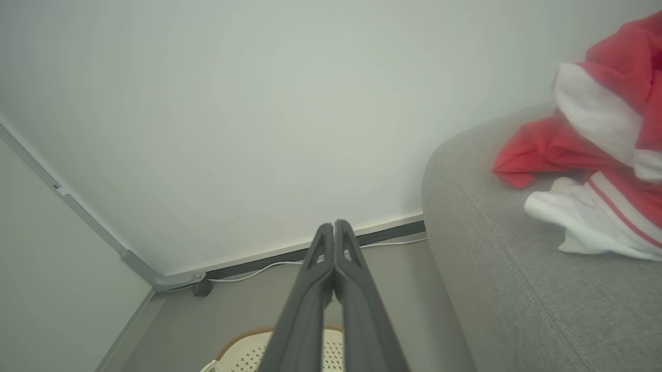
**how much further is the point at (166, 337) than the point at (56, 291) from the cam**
13.7 cm

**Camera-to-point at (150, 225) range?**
76.8 cm

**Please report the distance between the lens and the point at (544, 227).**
22.6 cm

